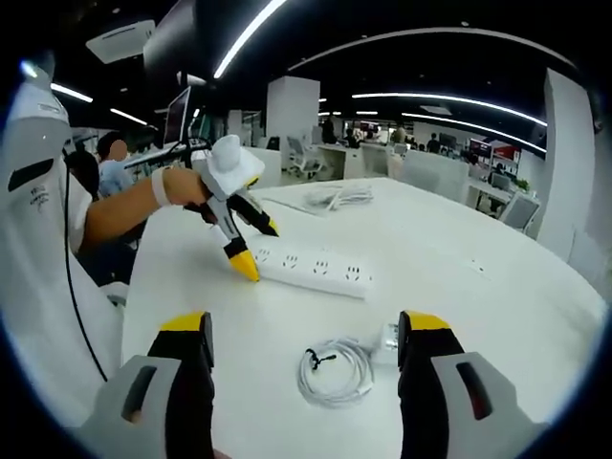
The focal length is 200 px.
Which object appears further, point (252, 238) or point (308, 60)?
point (308, 60)

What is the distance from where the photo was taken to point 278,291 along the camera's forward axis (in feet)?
0.89

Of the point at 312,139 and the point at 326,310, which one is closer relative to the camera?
the point at 326,310

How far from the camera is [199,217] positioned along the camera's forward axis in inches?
19.35

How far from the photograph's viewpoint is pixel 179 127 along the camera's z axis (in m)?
0.61

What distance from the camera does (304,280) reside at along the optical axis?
0.27 meters

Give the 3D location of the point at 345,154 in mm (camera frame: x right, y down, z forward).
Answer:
(672, -1263, 3160)

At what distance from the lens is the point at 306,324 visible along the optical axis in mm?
220

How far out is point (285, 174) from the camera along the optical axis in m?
3.61

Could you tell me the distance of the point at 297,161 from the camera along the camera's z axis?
343.7 centimetres

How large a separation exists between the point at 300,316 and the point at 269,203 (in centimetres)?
42.4

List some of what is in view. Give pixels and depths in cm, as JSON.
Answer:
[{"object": "coil", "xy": [335, 373], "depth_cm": 15.9}, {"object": "charger", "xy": [387, 337], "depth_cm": 16.2}]

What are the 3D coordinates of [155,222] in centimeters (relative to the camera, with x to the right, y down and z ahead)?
(-42.2, -2.2, 45.6)

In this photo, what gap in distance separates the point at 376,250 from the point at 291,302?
0.681 ft

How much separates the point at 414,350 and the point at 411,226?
0.49 m

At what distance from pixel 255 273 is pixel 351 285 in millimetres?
134

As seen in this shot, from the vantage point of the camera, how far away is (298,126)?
3965 mm

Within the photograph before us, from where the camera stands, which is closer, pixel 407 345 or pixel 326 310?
pixel 407 345
